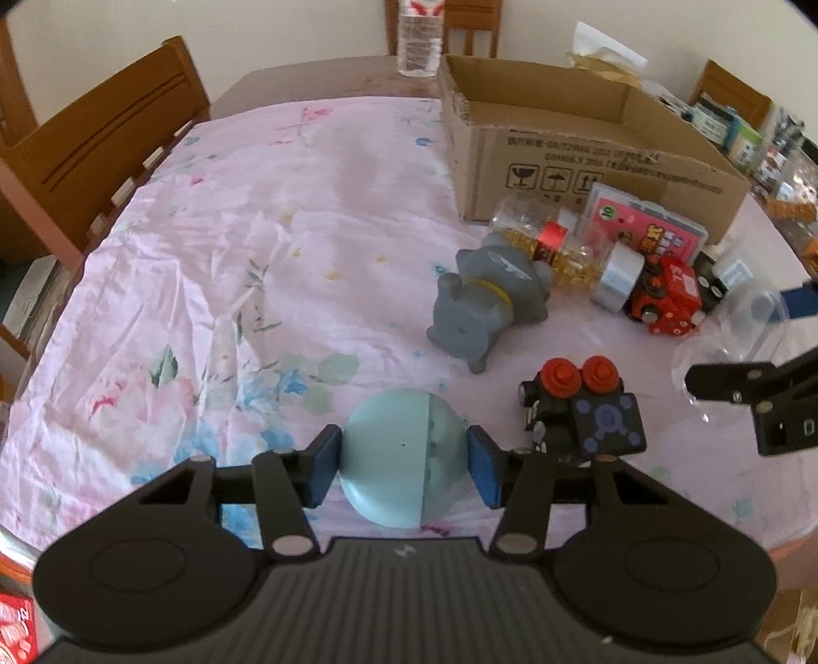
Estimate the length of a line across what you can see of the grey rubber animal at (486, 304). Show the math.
True size ≈ 6.3 cm
Endpoints: (450, 354), (524, 255)
Apparent size = sqrt((524 - 450)^2 + (354 - 255)^2) = 124 px
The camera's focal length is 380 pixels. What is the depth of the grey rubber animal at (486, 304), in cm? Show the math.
Depth = focal length * true size / apparent size = 380 * 6.3 / 124 = 19.3 cm
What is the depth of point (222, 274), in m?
0.223
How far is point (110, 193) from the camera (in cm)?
34.7
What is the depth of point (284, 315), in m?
0.205
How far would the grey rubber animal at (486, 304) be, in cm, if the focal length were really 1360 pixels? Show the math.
Depth = focal length * true size / apparent size = 1360 * 6.3 / 124 = 69.1 cm
